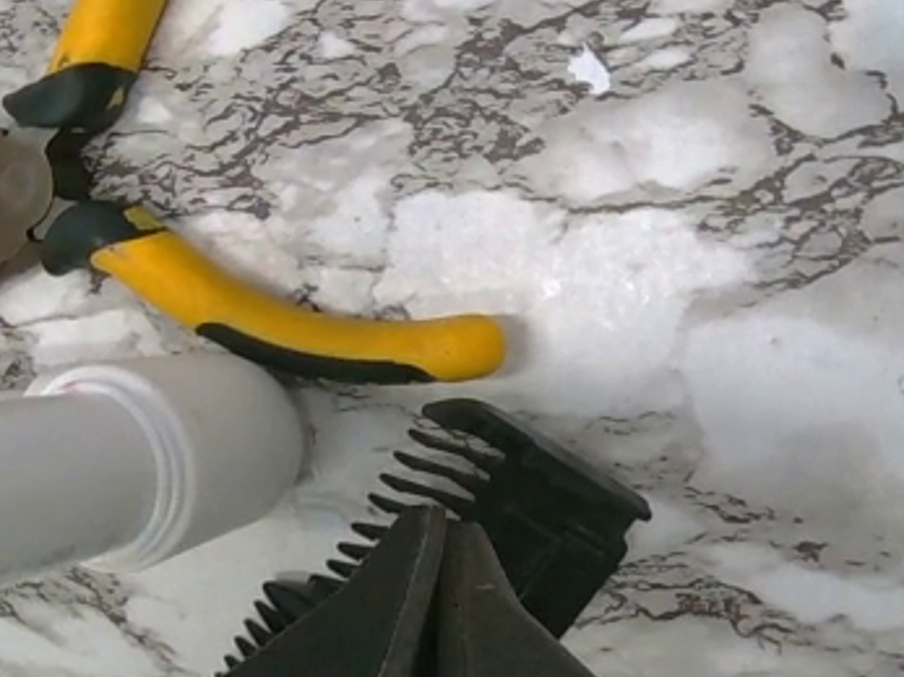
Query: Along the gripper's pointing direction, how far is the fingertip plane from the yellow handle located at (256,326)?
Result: Roughly 51 millimetres.
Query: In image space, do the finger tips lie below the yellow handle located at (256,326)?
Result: Yes.
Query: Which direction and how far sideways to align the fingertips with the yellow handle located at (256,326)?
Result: 34 millimetres left, approximately.
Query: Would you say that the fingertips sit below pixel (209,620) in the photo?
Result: No.
